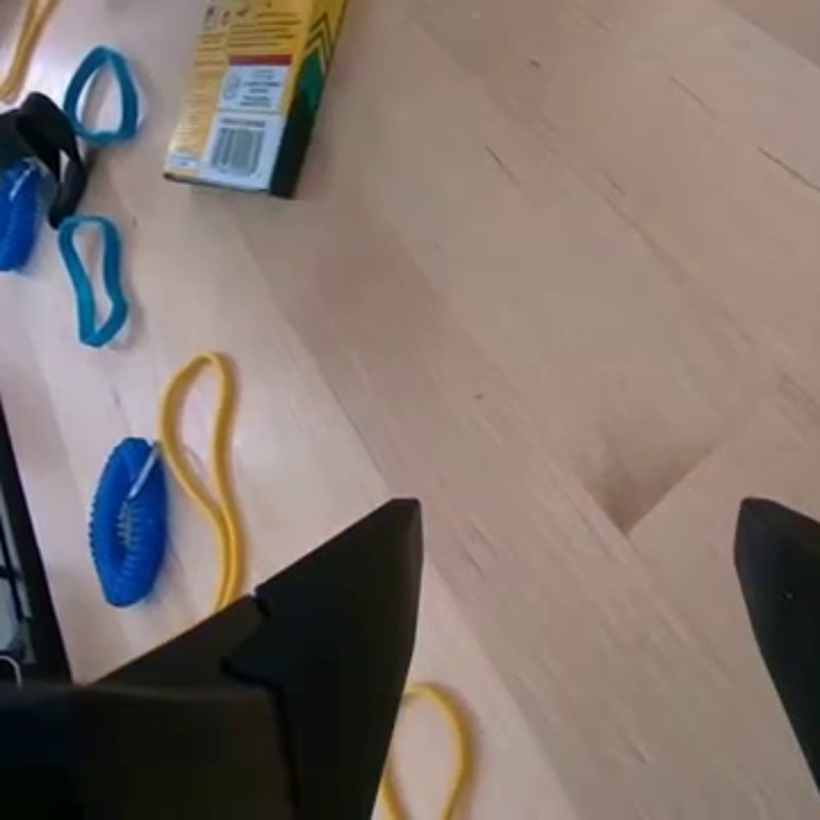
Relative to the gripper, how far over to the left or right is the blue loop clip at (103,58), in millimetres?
left by 208
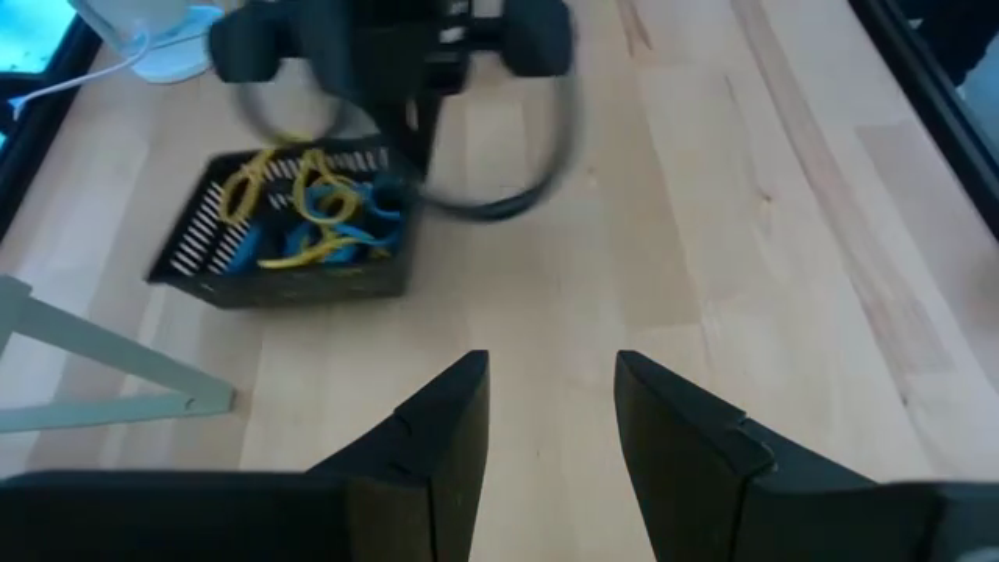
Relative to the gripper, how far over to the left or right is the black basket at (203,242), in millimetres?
left by 210
